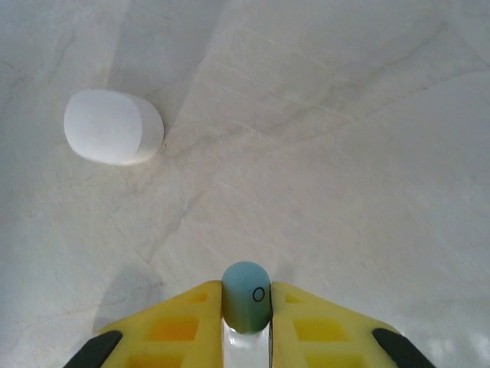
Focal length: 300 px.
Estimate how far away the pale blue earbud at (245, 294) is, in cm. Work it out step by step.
True size: about 2.0 cm
Endpoints: (245, 261), (247, 333)
Apparent size = sqrt((247 - 245)^2 + (333 - 261)^2) = 72 px
Depth = focal length * true size / apparent size = 300 * 2.0 / 72 = 8.3 cm
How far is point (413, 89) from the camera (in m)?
0.132
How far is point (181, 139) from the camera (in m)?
0.178
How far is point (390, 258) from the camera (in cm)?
14.2
